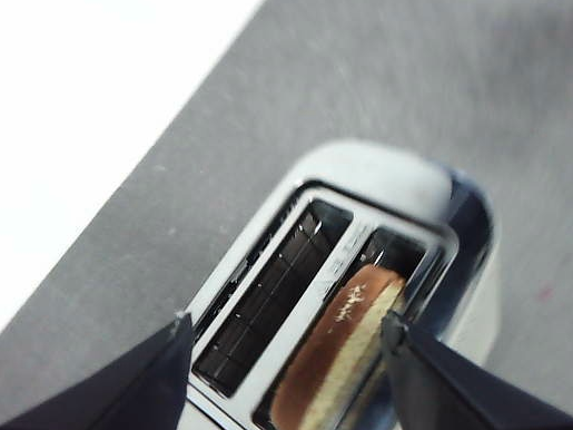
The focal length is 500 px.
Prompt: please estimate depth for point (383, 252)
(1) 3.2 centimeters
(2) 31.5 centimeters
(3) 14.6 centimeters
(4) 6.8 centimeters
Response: 2

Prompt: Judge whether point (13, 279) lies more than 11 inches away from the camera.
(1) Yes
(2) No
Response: 1

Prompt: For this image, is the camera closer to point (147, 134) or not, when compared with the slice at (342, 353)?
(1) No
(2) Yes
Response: 1

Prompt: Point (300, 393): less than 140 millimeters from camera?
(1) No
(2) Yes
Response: 1

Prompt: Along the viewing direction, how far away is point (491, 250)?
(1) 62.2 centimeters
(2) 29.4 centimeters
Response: 2

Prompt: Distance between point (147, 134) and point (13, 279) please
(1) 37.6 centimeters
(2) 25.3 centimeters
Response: 2

